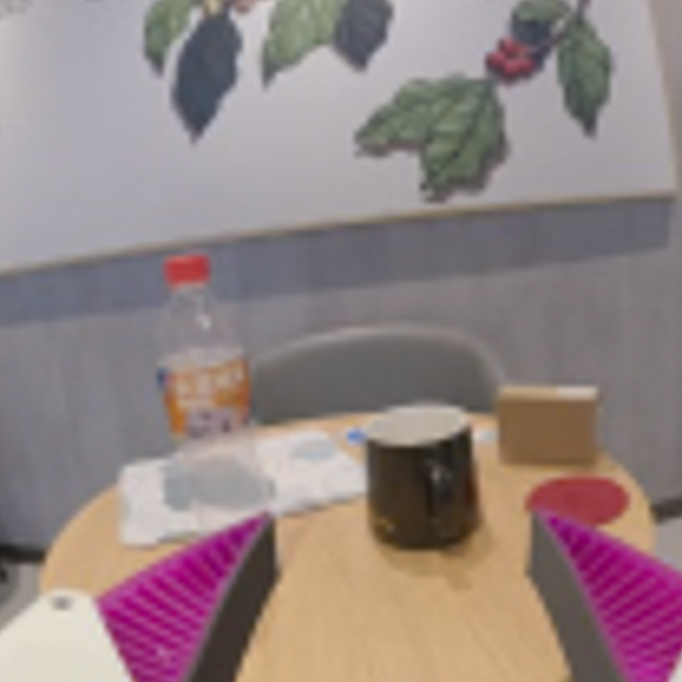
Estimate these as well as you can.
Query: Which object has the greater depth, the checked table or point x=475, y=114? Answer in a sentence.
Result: I'd need a view that shows the checked table, and this one doesn't.
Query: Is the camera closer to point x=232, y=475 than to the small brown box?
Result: Yes.
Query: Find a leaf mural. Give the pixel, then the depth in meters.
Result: x=324, y=22, 1.3 metres
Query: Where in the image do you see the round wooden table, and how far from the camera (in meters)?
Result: x=390, y=659, 0.3 metres
